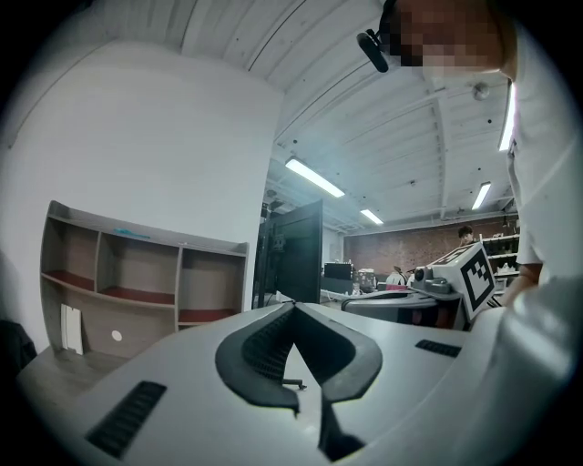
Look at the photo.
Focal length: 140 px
Behind the spot at 280,341, at a greater camera distance, sits the spot at 241,217, by 61.4 centimeters.
The estimated depth of the spot at 319,299 from the camera is 82.4 centimeters.
Of the spot at 173,231 and the spot at 363,135, the one sitting further away is the spot at 363,135.
Measured from the camera, the spot at 279,221 is 126.1 centimeters away.
In camera coordinates, the spot at 210,327 has a depth of 6.4 centimeters.
